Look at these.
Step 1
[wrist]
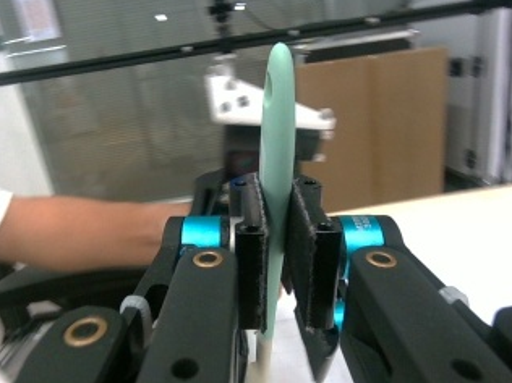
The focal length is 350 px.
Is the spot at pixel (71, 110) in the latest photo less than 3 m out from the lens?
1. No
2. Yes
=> 2
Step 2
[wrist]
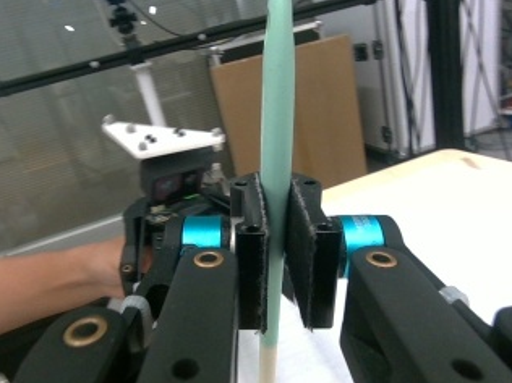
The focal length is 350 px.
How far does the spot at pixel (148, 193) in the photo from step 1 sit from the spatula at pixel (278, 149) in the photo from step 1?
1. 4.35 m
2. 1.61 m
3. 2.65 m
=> 3
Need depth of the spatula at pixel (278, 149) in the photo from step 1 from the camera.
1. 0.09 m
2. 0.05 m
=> 1
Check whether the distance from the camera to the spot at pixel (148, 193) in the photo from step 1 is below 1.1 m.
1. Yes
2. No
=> 2
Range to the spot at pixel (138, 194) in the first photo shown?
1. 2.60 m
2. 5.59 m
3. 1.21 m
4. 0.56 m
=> 1
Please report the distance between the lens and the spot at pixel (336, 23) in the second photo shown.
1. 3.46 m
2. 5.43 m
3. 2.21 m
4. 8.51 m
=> 3
